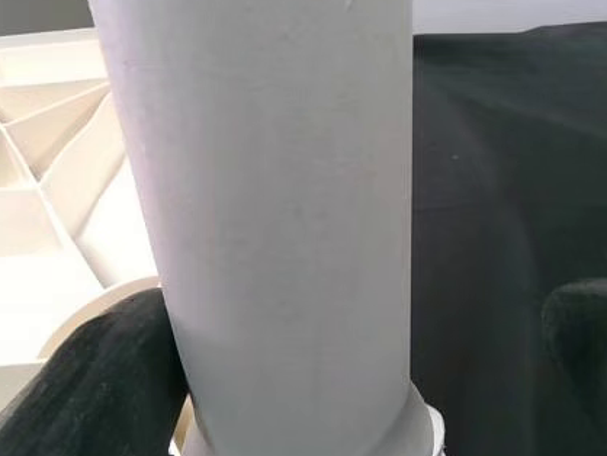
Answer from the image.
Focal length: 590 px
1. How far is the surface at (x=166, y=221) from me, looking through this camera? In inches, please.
2.8 in.
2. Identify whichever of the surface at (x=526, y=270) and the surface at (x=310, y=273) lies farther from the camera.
The surface at (x=526, y=270).
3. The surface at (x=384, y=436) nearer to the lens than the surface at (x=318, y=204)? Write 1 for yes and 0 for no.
0
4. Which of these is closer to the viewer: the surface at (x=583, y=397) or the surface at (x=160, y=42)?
The surface at (x=160, y=42).
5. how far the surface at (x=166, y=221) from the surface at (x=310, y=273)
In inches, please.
0.7 in.
